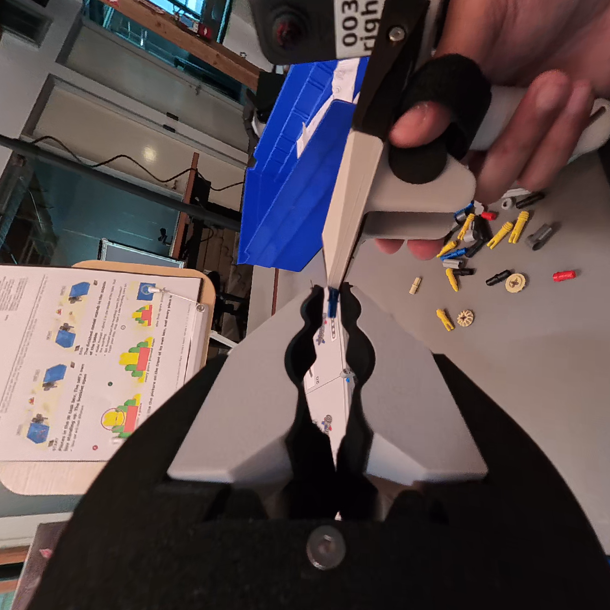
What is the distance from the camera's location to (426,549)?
4.5 centimetres

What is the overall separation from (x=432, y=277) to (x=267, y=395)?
0.230m

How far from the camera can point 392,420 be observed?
7.2cm

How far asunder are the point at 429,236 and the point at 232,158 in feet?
18.414

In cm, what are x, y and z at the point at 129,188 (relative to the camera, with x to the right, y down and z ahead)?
(-37.5, -24.9, 74.9)

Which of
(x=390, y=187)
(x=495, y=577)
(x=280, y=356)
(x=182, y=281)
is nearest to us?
(x=495, y=577)

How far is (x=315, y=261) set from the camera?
0.500 metres

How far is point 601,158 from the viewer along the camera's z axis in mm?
167

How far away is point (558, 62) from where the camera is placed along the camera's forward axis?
147 millimetres

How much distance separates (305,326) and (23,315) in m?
0.581

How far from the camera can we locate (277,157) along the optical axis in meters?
0.576

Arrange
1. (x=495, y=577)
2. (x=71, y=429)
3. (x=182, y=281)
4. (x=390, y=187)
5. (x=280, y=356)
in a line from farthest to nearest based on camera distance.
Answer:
(x=182, y=281), (x=71, y=429), (x=390, y=187), (x=280, y=356), (x=495, y=577)

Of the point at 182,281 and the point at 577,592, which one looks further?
the point at 182,281

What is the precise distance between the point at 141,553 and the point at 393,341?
0.078 meters

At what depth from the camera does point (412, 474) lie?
0.060m

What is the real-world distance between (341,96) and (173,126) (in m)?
5.295

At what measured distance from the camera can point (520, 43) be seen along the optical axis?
0.137m

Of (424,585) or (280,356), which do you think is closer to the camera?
(424,585)

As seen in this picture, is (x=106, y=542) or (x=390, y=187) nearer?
(x=106, y=542)

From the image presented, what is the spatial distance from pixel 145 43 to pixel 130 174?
7.700ft

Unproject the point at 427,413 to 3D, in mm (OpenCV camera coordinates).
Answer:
(30, 27, 73)

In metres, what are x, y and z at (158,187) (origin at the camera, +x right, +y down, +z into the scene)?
(-1.859, -1.493, 4.417)

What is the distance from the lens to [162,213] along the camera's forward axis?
172.08 inches
